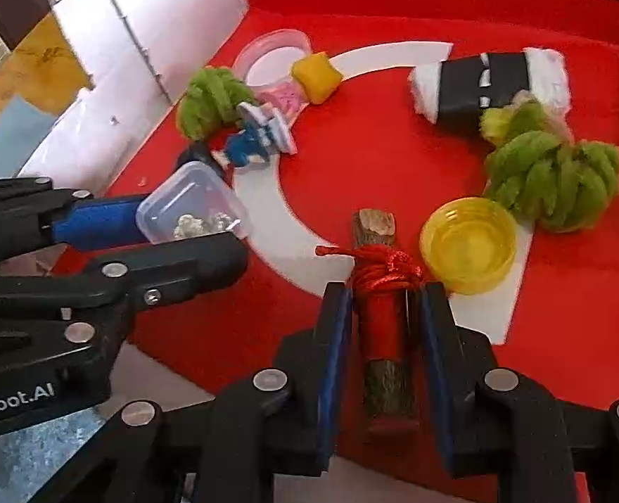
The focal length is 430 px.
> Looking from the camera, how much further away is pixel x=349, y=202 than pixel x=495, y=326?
4.0 centimetres
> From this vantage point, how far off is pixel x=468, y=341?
9.2 centimetres
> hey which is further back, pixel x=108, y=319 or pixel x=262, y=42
pixel x=262, y=42
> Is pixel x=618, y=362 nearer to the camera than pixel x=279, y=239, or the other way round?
pixel x=618, y=362
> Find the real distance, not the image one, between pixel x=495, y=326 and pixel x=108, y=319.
10.7 centimetres
